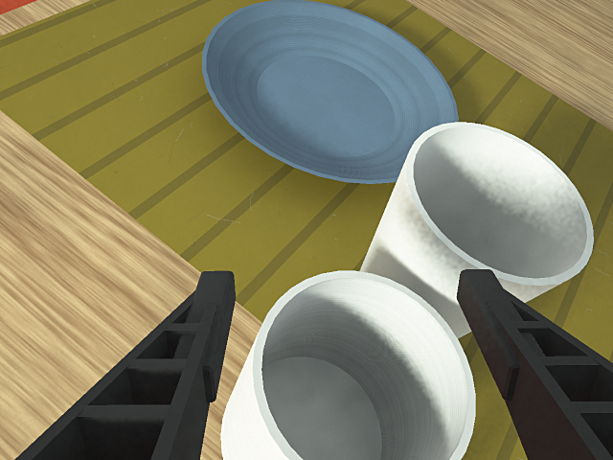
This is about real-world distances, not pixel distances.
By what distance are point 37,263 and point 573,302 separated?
0.316 m

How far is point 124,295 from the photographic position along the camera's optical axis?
26.1 centimetres

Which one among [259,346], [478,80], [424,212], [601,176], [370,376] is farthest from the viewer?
[478,80]

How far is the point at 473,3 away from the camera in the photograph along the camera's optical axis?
0.528 meters

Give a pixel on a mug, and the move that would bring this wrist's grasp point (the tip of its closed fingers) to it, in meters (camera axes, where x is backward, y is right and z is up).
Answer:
(351, 378), offset (-0.141, 0.014, -0.062)

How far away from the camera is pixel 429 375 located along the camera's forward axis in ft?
0.681

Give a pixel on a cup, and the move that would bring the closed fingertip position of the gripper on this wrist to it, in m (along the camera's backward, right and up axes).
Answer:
[481, 217], offset (-0.144, 0.080, 0.019)

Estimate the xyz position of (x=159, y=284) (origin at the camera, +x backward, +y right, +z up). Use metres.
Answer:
(-0.269, -0.076, -0.028)

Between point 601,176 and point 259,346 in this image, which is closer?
point 259,346

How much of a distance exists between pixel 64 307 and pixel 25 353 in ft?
0.087

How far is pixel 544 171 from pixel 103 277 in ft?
0.715

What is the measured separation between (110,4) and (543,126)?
357 millimetres

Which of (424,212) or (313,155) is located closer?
(424,212)

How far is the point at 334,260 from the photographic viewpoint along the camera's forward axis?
30.5 centimetres

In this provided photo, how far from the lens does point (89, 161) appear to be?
301 millimetres

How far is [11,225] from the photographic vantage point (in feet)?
0.875

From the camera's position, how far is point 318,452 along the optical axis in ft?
0.778

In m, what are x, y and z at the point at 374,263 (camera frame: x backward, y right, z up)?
(-0.243, 0.032, -0.015)

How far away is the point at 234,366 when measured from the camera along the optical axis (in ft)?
0.835

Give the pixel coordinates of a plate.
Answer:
(324, 88)
